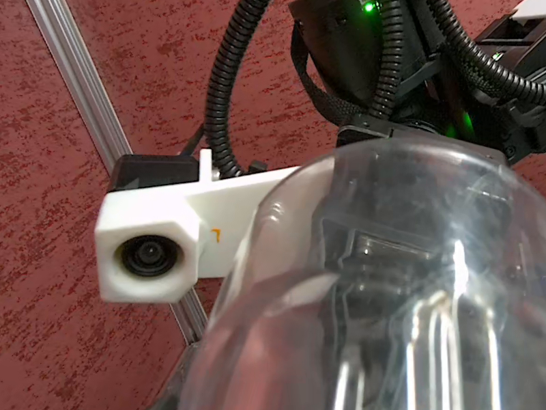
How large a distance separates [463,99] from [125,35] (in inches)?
25.22

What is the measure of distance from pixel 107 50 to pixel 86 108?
0.295 feet

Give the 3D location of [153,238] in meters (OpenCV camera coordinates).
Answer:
(-0.039, 0.010, 0.177)

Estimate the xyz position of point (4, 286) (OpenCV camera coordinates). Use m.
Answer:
(-0.288, 0.080, 0.620)

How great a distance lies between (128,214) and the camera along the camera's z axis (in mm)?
171

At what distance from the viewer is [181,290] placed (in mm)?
182

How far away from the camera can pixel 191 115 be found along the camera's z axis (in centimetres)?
77.7

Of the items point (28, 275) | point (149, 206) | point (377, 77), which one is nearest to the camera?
point (149, 206)

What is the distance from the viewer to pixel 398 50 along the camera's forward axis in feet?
0.665

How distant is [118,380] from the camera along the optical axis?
74.7 centimetres

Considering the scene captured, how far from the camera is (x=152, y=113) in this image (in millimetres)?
792

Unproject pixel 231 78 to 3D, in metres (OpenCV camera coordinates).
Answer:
(-0.016, -0.050, 0.198)

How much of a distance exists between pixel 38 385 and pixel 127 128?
0.357 m

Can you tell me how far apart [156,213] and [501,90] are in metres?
0.165

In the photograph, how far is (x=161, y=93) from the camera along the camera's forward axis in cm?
77.4

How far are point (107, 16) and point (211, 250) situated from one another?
0.665 meters

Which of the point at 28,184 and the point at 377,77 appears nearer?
the point at 377,77

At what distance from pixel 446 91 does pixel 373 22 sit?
2.19 inches

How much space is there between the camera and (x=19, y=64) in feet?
2.300

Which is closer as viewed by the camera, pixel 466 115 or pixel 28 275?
pixel 466 115

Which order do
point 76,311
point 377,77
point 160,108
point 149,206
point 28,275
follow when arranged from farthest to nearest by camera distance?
point 160,108, point 76,311, point 28,275, point 377,77, point 149,206

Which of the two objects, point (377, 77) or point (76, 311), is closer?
point (377, 77)

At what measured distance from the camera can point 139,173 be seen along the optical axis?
0.607 ft
